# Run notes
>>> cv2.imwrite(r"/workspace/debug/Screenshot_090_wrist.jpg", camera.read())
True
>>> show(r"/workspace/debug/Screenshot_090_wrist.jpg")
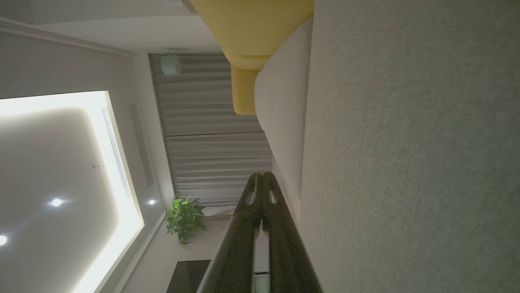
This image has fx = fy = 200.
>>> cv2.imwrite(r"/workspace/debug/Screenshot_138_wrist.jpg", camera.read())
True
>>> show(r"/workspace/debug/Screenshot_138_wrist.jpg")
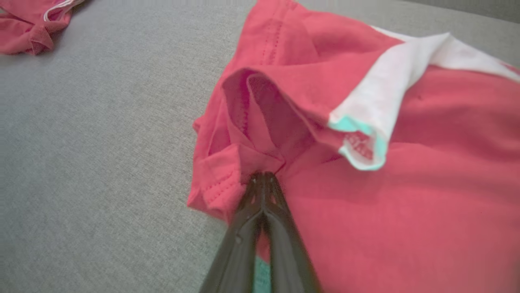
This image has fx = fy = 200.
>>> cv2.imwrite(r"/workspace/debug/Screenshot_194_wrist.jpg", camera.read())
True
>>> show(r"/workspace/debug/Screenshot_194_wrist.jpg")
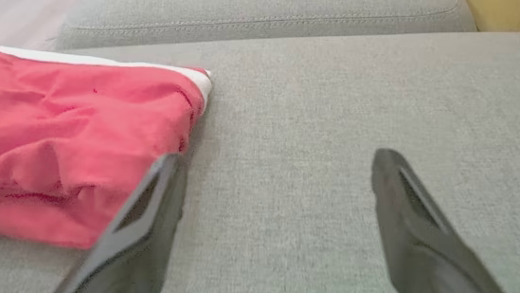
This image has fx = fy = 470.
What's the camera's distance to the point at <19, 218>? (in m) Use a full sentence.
Along the camera's viewing axis, the point at <19, 218> is 0.21 metres out.

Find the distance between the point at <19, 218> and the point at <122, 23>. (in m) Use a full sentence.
Going straight from the point at <19, 218> to the point at <122, 23> covers 0.43 metres.

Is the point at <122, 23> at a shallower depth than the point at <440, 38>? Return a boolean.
false

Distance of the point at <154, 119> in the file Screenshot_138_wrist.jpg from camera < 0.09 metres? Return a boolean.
false

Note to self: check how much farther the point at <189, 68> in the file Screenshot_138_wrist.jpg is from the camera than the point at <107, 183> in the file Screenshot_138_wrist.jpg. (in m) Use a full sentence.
The range offset of the point at <189, 68> in the file Screenshot_138_wrist.jpg beyond the point at <107, 183> in the file Screenshot_138_wrist.jpg is 0.04 metres.

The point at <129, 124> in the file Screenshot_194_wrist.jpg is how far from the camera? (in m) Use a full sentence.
In camera coordinates, the point at <129, 124> in the file Screenshot_194_wrist.jpg has a depth of 0.23 metres.

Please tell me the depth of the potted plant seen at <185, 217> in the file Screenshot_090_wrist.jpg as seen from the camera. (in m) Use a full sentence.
Along the camera's viewing axis, the potted plant seen at <185, 217> in the file Screenshot_090_wrist.jpg is 3.43 metres out.

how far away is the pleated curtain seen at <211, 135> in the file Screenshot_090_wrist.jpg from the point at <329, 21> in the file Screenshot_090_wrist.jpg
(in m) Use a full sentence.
The Euclidean distance from the point at <329, 21> in the file Screenshot_090_wrist.jpg to the pleated curtain seen at <211, 135> in the file Screenshot_090_wrist.jpg measures 3.79 metres.

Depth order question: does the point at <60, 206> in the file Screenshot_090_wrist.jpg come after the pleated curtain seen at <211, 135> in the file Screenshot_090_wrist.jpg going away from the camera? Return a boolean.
false

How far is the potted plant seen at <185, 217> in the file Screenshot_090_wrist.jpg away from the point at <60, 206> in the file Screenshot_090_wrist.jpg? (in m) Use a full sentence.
Between the potted plant seen at <185, 217> in the file Screenshot_090_wrist.jpg and the point at <60, 206> in the file Screenshot_090_wrist.jpg, the distance is 1.74 metres.

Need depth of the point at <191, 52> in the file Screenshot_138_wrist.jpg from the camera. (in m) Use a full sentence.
From the lens, the point at <191, 52> in the file Screenshot_138_wrist.jpg is about 0.19 metres away.

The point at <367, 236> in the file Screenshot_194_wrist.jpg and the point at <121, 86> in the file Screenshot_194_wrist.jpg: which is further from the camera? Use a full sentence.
Measured from the camera, the farther of the point at <367, 236> in the file Screenshot_194_wrist.jpg and the point at <121, 86> in the file Screenshot_194_wrist.jpg is the point at <121, 86> in the file Screenshot_194_wrist.jpg.

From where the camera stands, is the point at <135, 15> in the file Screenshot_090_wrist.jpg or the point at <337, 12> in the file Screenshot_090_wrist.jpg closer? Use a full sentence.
The nearer to the camera, of the point at <135, 15> in the file Screenshot_090_wrist.jpg and the point at <337, 12> in the file Screenshot_090_wrist.jpg, is the point at <337, 12> in the file Screenshot_090_wrist.jpg.

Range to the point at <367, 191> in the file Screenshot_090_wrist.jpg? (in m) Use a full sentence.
The point at <367, 191> in the file Screenshot_090_wrist.jpg is at a depth of 0.18 metres.

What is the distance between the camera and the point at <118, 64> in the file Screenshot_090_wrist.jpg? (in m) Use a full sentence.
The point at <118, 64> in the file Screenshot_090_wrist.jpg is at a depth of 2.93 metres.

